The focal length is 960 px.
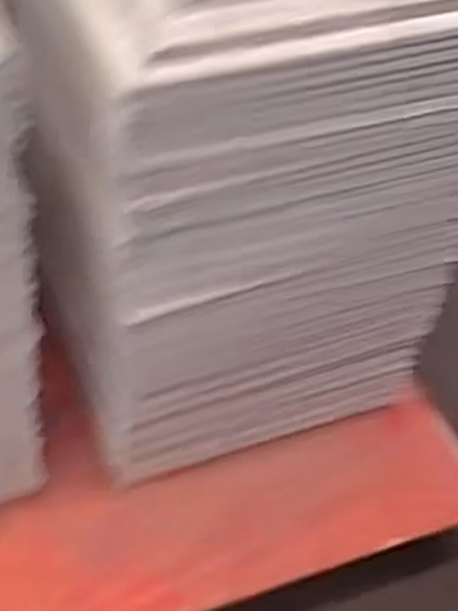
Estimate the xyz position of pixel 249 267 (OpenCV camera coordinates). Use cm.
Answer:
(1.9, -3.7, 96.1)

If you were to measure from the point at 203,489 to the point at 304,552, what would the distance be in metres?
0.149

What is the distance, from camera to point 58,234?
1.086 metres

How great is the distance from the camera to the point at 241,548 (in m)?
1.192

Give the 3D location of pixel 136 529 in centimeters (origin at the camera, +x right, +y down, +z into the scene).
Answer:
(-11.6, 28.1, 118.4)

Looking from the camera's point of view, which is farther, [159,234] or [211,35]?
[159,234]

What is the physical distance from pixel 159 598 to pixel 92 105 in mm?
578

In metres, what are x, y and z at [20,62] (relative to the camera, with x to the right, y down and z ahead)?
(-0.159, -0.185, 0.728)

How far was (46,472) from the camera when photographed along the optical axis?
1178 millimetres

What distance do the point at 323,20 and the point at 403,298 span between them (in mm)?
402

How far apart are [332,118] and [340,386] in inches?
17.91

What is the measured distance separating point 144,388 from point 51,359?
0.172 meters

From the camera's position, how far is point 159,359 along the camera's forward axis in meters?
1.016

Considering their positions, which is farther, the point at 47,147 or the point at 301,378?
the point at 301,378

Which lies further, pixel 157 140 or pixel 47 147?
pixel 47 147

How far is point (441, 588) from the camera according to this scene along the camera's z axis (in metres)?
1.282

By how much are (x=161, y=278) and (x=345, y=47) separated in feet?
0.877

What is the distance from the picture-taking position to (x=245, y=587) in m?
1.156

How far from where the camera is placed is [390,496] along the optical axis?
4.135ft

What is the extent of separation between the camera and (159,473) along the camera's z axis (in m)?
1.214

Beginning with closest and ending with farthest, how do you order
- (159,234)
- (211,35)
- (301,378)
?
(211,35) < (159,234) < (301,378)

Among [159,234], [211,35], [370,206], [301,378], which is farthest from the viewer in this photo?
[301,378]

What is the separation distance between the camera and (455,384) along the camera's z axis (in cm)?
152.5
